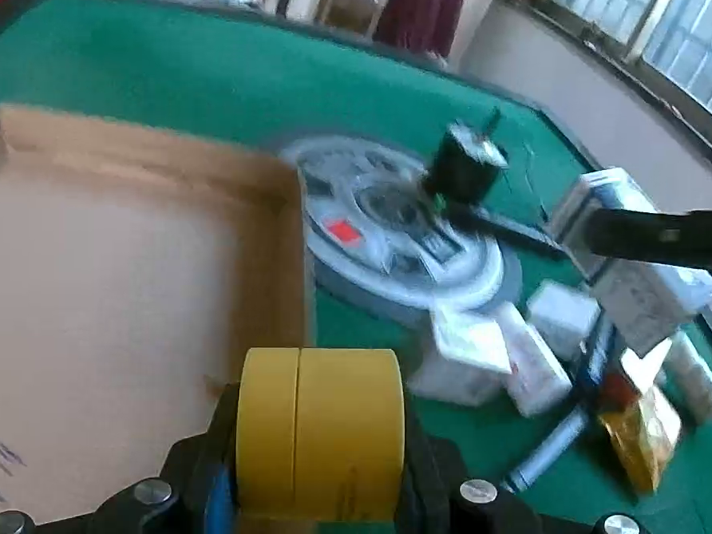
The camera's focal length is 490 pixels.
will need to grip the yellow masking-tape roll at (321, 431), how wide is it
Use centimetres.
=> 3.4
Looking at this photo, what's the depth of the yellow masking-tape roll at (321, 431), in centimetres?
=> 9.4
